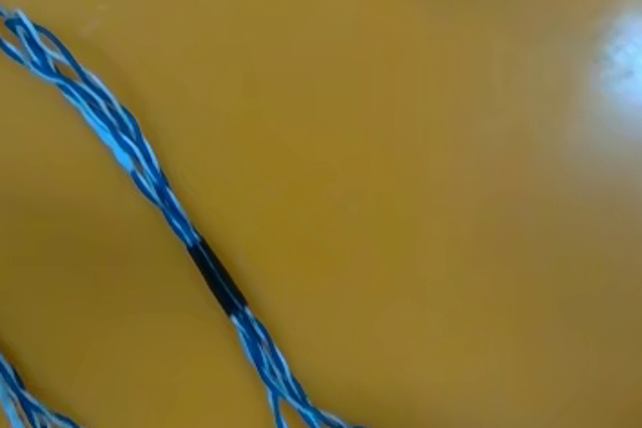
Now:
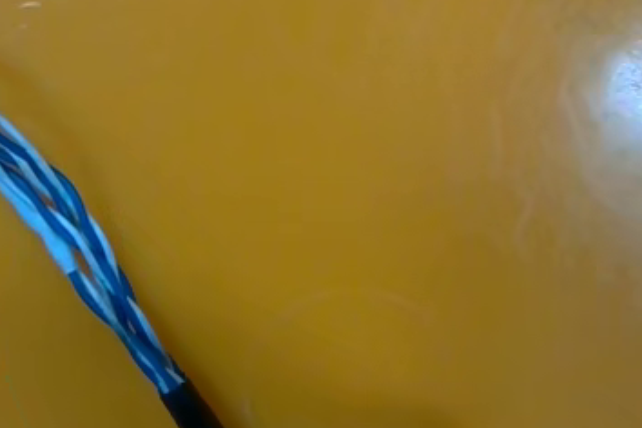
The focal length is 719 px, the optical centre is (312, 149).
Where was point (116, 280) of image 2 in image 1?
[158, 175]
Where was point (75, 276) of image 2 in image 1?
[133, 173]
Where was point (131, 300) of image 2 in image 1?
[167, 187]
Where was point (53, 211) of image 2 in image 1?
[120, 133]
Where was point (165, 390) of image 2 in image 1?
[190, 244]
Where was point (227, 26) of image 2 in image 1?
[225, 16]
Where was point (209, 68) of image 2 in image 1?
[214, 42]
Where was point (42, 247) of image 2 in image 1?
[113, 156]
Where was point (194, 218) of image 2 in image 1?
[207, 136]
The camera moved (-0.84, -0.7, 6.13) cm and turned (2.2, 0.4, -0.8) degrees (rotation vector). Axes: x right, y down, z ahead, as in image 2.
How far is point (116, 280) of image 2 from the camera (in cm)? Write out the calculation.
In image 1: (158, 175)
Lens distortion: small
With the camera's turn undone = (158, 175) rotated by (-2.2, -0.4, 0.8) degrees = (152, 201)
Shift in y = 201 − 280 = -79 px
Pixels from centre = 201 − 149 = 52 px
Depth = (focal length × move down − pixels from centre × move ahead) ÷ shift = (719 × (-0.7) − 52 × 6.13) ÷ (-79) = (-503.3 − 318.76) ÷ (-79) = -822.06 ÷ (-79) = 10.4 cm
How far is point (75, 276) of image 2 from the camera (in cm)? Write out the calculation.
In image 1: (133, 173)
Lens distortion: small
With the camera's turn undone = (133, 173) rotated by (-2.2, -0.4, 0.8) degrees = (127, 198)
Shift in y = 198 − 276 = -78 px
Pixels from centre = 198 − 149 = 49 px
Depth = (focal length × move down − pixels from centre × move ahead) ÷ shift = (719 × (-0.7) − 49 × 6.13) ÷ (-78) = (-503.3 − 300.37) ÷ (-78) = -803.67 ÷ (-78) = 10.3 cm
